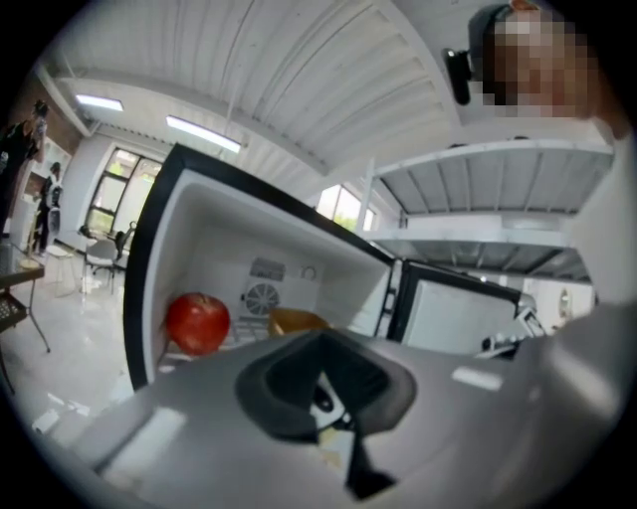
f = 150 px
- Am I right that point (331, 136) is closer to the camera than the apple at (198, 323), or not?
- No.
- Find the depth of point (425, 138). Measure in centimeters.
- 111.2 cm.
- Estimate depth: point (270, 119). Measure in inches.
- 58.9 in.
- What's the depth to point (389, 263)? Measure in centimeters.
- 30.8 cm.
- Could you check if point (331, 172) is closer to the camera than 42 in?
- No.
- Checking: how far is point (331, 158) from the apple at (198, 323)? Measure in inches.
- 97.8 in.
